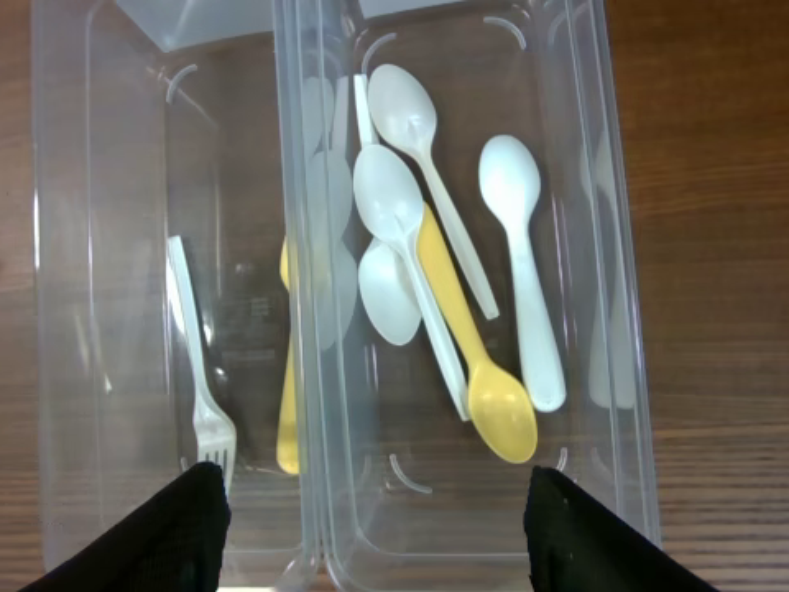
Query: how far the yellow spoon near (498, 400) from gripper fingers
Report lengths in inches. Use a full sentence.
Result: The yellow spoon near (498, 400) is located 8.2 in from the end effector's fingertips.
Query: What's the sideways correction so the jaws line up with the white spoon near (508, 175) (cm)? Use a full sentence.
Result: The lateral offset of the white spoon near (508, 175) from the gripper fingertips is 7.4 cm right.
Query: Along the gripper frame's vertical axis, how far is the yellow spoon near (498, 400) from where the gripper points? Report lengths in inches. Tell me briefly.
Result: Move 4.0 in down.
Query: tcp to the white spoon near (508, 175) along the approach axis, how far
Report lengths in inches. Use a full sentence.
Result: Counting only the direction the gripper points, the white spoon near (508, 175) is ahead of the jaw tips by 9.1 in.
